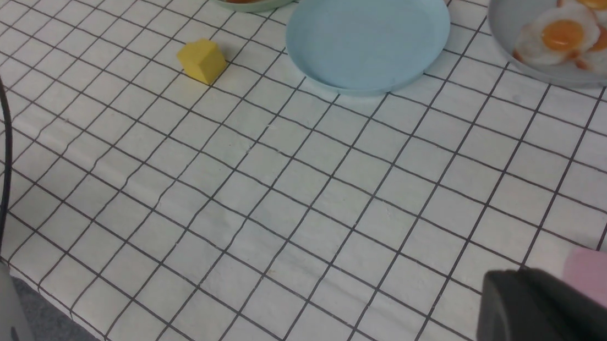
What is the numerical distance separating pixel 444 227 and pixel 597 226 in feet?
0.425

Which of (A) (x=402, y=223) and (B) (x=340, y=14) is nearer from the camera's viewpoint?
(A) (x=402, y=223)

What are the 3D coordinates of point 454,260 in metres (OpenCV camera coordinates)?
(0.134, 0.080, 0.436)

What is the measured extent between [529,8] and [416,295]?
366 millimetres

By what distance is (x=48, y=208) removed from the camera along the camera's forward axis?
552mm

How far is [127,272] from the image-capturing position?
492mm

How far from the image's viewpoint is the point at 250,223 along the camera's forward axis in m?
0.494

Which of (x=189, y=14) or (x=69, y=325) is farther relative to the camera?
(x=189, y=14)

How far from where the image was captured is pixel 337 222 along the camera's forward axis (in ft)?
1.565

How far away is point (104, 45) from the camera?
2.227ft

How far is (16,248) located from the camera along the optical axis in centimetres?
53.3

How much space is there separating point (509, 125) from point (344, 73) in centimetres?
18.6

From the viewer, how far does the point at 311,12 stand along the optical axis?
0.627 m

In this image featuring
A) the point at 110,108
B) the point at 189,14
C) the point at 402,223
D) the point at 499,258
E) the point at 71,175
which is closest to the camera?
the point at 499,258

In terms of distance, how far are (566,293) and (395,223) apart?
0.373m

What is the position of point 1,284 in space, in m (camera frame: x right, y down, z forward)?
(-0.309, 0.117, 0.518)

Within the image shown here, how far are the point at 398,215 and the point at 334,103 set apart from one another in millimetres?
155

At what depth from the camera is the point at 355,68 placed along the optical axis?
571 millimetres

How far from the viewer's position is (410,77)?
0.534m

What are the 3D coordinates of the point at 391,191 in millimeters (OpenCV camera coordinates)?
(86, 21, 484)

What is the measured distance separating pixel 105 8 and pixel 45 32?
9.0 centimetres

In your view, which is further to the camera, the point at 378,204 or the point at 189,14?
the point at 189,14

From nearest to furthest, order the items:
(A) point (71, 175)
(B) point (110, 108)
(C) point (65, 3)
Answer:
(A) point (71, 175)
(B) point (110, 108)
(C) point (65, 3)
